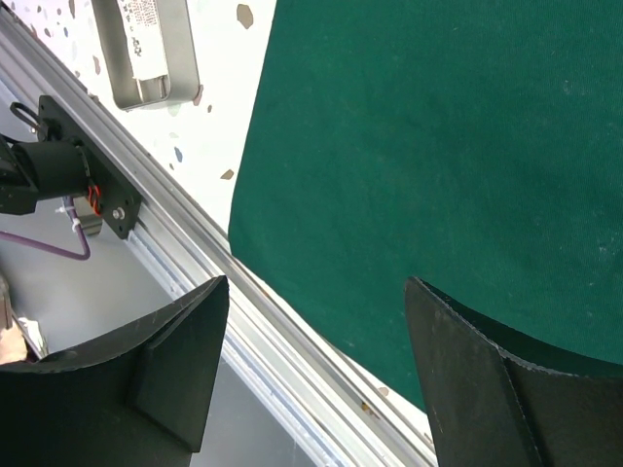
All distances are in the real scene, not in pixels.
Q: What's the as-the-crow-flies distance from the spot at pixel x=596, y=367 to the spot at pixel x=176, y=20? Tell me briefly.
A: Estimated: 35.6 centimeters.
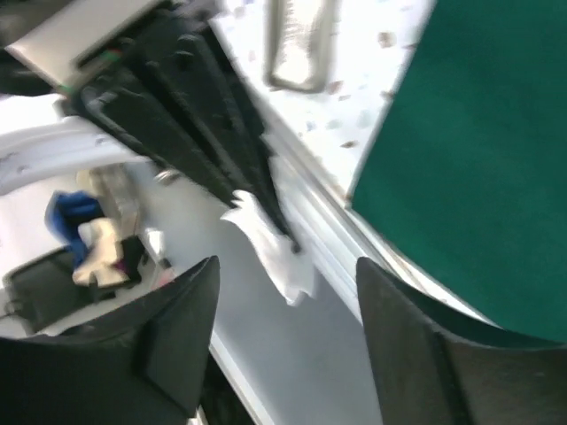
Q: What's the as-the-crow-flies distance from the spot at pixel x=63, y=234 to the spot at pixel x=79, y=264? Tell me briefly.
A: Estimated: 20.7 centimeters.
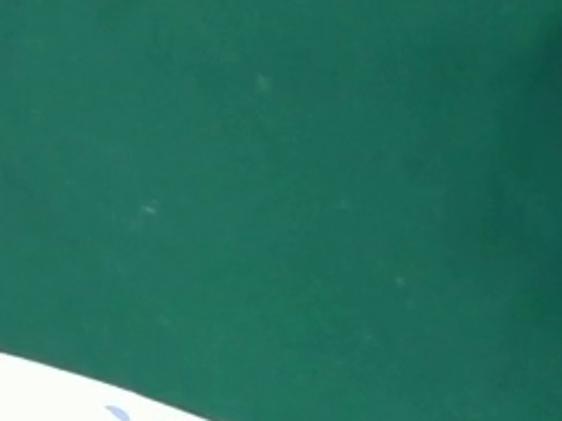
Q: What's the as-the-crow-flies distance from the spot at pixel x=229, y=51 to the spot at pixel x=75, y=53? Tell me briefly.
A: Estimated: 6.0 centimeters.
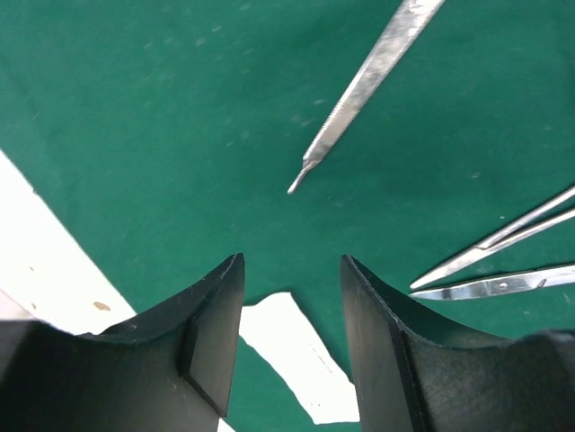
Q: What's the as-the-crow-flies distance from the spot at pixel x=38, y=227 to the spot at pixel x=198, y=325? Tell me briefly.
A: Estimated: 24.2 centimeters.
